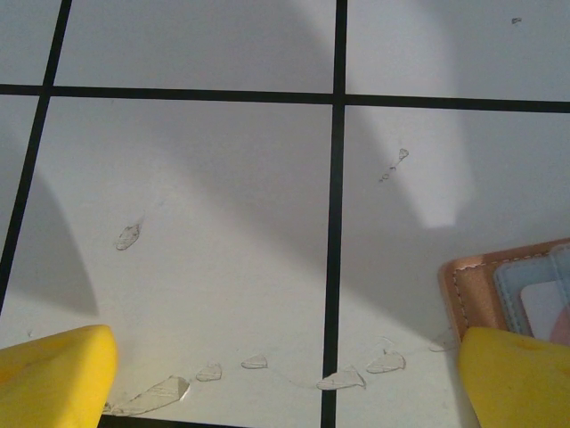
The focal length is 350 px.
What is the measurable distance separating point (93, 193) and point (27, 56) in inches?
2.31

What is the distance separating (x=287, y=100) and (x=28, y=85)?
0.090m

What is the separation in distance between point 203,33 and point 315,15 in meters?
0.039

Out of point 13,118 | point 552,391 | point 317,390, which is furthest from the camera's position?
point 13,118

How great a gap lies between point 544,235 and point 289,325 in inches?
3.07

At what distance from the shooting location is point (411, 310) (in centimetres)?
9.8

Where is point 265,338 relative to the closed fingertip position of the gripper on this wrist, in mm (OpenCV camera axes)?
(-6, 0, 5)

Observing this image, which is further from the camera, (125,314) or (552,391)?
(125,314)

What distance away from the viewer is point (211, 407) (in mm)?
96

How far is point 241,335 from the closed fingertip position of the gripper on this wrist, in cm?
1.4

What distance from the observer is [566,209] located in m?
0.102

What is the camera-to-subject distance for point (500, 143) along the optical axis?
0.108 metres

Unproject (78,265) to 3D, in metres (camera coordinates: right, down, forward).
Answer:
(-0.062, 0.015, 0.106)

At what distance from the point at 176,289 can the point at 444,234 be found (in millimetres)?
80

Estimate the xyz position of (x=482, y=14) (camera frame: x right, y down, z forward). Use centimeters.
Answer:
(6.7, -6.8, 11.8)

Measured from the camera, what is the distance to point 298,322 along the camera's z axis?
99mm

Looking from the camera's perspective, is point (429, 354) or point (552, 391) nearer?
point (552, 391)

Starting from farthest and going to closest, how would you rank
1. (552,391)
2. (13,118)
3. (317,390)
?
(13,118)
(317,390)
(552,391)

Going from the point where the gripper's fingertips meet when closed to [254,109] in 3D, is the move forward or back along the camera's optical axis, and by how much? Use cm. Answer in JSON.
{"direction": "forward", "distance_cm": 2.1}

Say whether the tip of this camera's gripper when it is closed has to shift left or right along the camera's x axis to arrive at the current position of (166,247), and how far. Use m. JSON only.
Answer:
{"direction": "left", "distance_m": 0.037}

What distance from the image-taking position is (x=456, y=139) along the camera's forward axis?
10.9 centimetres

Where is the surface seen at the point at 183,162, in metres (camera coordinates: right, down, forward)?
(-0.032, -0.017, 0.111)

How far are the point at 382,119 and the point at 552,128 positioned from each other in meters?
0.052

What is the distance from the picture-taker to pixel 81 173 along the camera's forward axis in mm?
112

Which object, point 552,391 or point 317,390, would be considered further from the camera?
point 317,390

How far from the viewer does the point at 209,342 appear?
0.099 meters

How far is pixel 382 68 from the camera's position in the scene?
115mm
